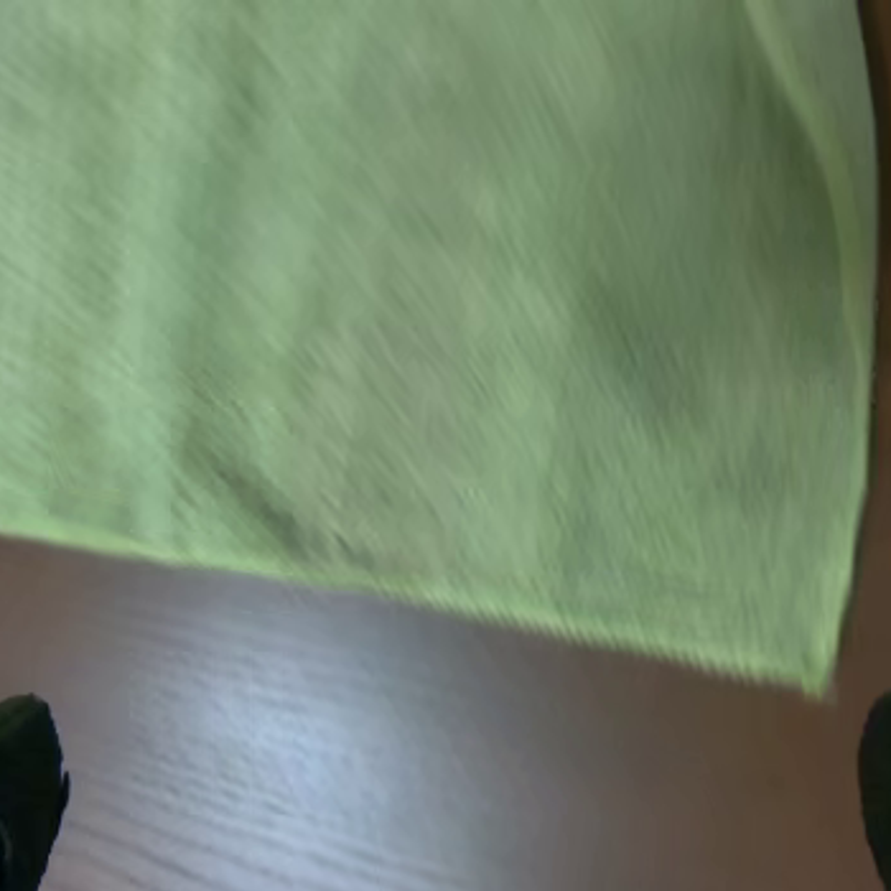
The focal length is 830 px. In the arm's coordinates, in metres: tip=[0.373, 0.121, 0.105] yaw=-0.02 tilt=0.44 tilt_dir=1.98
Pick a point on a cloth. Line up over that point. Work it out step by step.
Cloth: at (350, 294)
Where the gripper would land: (539, 580)
Gap right in the picture: about -0.049 m
Gap up in the picture: about 0.073 m
Picture right, in the arm's axes = (cos(yaw), sin(yaw)) = (cos(-0.02), sin(-0.02)) = (1.000, -0.020)
Picture up, in the arm's axes = (-sin(yaw), cos(yaw)) = (0.020, 1.000)
Move = gap right * picture right + gap up * picture up = -0.049 * (1.000, -0.020) + 0.073 * (0.020, 1.000) = (-0.048, 0.074) m
Target = tip + move = (0.373, 0.121) + (-0.048, 0.074) = (0.325, 0.195) m
Distance to move = sqrt((-0.048)^2 + 0.074^2) = 0.088 m
Lined up before the move (within 0.02 m)? 0.088 >= 0.02, so no
